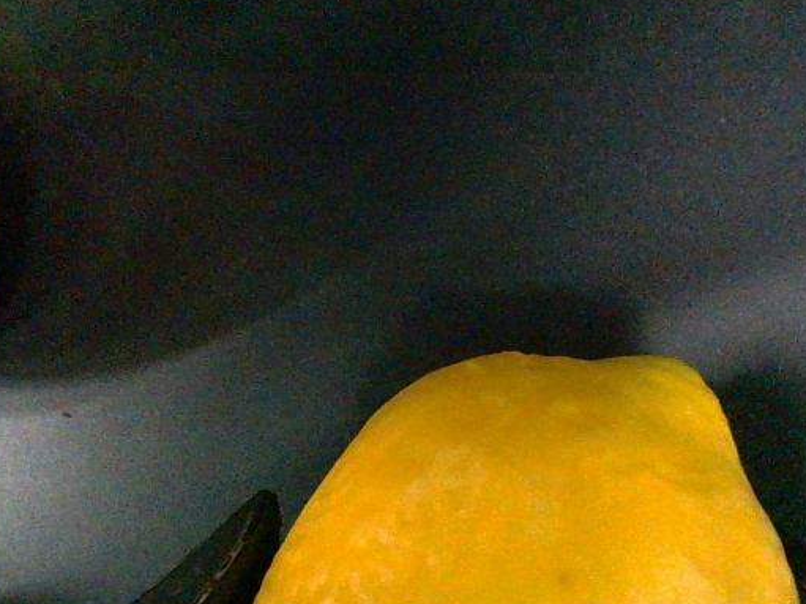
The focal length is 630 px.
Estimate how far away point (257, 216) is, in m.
0.122
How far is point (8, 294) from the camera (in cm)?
13.8
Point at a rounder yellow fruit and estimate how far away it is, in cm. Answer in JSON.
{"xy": [538, 560], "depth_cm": 5.9}
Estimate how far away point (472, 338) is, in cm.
11.1
